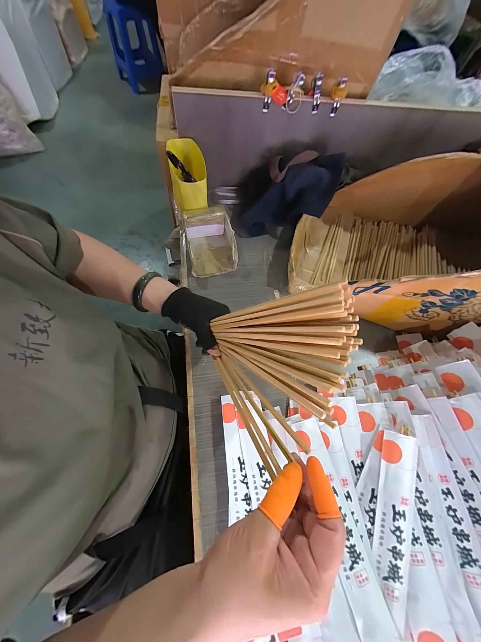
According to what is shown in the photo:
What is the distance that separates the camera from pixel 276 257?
0.53 m

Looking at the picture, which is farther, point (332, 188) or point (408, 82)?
point (408, 82)

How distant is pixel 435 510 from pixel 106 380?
1.533ft

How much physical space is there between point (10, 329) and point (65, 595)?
15.27 inches

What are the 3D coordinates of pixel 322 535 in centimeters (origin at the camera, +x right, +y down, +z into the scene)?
(6.0, 15.8, 15.7)

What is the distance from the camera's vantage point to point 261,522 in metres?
0.16

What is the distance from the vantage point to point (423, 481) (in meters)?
0.31

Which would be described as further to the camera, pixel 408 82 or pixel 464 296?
pixel 408 82

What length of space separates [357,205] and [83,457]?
737 millimetres

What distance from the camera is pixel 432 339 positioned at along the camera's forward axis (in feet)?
1.46

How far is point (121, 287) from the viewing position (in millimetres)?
344

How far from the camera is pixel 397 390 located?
37.2 centimetres

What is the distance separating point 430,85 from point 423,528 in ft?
4.04

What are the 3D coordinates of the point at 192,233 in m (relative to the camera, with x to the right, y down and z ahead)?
(-0.113, -0.206, 0.501)

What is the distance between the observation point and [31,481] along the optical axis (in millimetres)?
170

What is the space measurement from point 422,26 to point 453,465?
2.75 metres

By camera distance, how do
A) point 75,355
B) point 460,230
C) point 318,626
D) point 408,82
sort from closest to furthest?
point 75,355 → point 318,626 → point 460,230 → point 408,82

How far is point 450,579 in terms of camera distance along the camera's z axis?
0.888 feet

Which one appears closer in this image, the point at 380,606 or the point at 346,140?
the point at 380,606

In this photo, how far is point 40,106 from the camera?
130.7cm

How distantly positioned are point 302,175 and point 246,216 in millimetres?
155

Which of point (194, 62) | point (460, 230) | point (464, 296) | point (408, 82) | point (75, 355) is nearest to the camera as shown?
point (75, 355)

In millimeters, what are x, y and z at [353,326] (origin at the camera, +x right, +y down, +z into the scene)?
(110, 6, 208)
